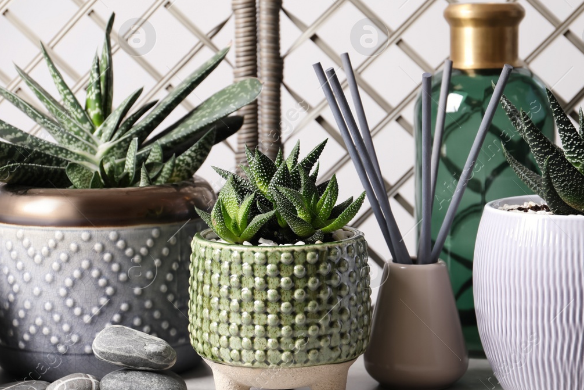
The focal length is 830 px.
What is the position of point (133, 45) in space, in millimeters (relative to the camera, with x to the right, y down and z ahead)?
(-155, -146, 797)

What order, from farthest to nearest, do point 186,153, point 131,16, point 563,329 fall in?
point 131,16 → point 186,153 → point 563,329

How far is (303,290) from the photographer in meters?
0.55

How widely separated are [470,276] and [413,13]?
9.8 inches

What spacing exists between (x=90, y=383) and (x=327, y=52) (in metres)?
0.37

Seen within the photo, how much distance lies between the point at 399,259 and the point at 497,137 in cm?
14

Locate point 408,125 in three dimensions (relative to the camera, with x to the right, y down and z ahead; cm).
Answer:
(11, -6, 78)

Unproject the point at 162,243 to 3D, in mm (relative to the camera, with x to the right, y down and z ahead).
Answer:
(-97, 36, 622)

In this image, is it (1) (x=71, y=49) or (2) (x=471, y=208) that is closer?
(2) (x=471, y=208)

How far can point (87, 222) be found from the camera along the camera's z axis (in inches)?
23.7

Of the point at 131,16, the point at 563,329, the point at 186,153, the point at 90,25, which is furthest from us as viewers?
the point at 90,25

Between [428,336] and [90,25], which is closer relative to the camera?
[428,336]

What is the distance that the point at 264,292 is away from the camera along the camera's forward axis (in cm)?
55

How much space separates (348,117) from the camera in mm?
611

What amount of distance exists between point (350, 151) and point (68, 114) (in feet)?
0.80

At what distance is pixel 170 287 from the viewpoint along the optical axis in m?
0.63

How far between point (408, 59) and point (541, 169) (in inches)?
12.6

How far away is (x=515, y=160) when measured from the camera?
1.97ft

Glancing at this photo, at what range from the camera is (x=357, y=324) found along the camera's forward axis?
0.58 meters

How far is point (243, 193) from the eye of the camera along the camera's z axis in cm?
58

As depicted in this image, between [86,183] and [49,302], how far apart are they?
0.32 feet

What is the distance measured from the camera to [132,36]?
0.79 m

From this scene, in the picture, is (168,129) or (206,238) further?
(168,129)
